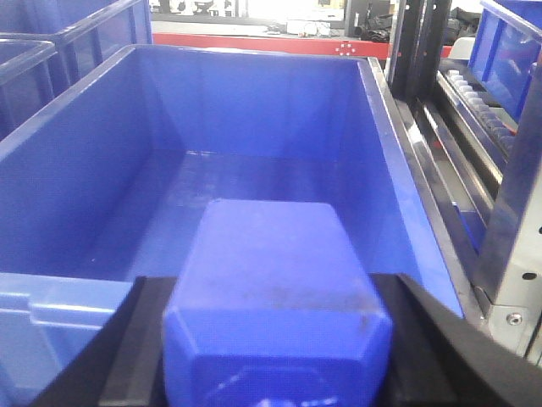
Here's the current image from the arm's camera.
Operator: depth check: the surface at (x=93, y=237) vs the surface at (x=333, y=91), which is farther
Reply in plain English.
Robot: Of the two, the surface at (x=93, y=237) and the surface at (x=333, y=91), the farther is the surface at (x=333, y=91).
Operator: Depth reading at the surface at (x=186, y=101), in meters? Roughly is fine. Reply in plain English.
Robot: In this image, the depth of the surface at (x=186, y=101) is roughly 0.65 metres.
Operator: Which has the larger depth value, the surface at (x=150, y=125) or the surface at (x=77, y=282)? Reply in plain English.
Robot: Comparing the surface at (x=77, y=282) and the surface at (x=150, y=125), the more distant object is the surface at (x=150, y=125).
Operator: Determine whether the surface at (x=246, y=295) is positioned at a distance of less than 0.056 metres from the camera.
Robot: no
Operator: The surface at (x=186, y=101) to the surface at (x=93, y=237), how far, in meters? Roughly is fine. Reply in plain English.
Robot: Measured in 3D, the distance from the surface at (x=186, y=101) to the surface at (x=93, y=237) is 0.26 metres.
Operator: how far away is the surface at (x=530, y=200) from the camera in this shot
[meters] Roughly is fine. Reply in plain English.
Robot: The distance from the camera to the surface at (x=530, y=200) is 0.34 metres.
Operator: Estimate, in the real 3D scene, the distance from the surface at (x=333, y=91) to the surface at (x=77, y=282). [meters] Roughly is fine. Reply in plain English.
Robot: Taking depth into account, the surface at (x=333, y=91) and the surface at (x=77, y=282) are 0.47 metres apart.
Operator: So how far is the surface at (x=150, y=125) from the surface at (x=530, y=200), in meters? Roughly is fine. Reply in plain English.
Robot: The distance separating the surface at (x=150, y=125) and the surface at (x=530, y=200) is roughly 0.52 metres.
